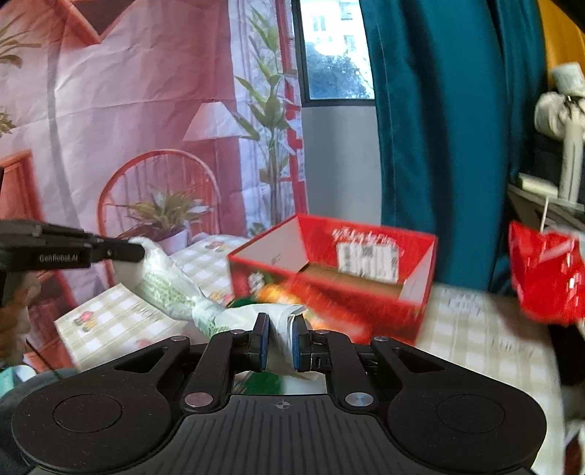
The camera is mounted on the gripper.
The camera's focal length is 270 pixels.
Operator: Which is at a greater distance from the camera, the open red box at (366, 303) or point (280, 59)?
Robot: point (280, 59)
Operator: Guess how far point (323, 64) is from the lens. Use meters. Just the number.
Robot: 1.82
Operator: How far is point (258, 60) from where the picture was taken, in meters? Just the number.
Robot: 0.82
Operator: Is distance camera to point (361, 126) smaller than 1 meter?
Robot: no
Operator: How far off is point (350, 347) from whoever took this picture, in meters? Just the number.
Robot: 0.08
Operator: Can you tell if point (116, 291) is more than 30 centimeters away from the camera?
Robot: yes
